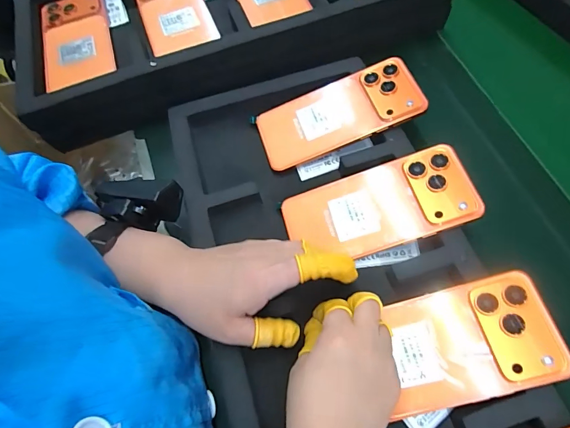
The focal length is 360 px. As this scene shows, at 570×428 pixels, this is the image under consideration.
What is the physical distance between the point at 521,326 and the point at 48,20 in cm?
58.1

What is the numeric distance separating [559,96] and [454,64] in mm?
192

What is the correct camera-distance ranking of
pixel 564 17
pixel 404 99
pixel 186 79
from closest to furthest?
pixel 404 99, pixel 186 79, pixel 564 17

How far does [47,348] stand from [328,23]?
37.9 centimetres

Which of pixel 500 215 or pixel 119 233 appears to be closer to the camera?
pixel 119 233

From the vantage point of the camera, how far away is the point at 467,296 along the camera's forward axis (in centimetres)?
26.7

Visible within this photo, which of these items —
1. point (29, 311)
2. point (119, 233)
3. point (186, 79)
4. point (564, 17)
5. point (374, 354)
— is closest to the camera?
point (29, 311)

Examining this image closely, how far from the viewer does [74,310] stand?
0.650 ft

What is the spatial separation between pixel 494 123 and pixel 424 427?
312 millimetres

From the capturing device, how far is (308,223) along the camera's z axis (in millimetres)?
331

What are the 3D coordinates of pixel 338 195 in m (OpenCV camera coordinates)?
(0.050, -0.017, 0.331)

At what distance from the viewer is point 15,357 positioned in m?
0.18

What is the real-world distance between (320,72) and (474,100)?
0.584 feet

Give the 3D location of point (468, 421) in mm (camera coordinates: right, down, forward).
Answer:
(125, 140, 240)

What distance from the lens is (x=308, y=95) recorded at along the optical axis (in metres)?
0.39

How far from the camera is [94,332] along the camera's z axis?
0.20 meters

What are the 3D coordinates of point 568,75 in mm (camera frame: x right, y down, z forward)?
(384, -187, 475)

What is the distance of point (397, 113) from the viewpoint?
349 millimetres

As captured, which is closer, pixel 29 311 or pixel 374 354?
pixel 29 311

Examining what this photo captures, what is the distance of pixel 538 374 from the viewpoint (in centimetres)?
23.8

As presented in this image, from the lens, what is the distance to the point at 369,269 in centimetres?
31.8

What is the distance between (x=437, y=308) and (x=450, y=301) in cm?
1.1
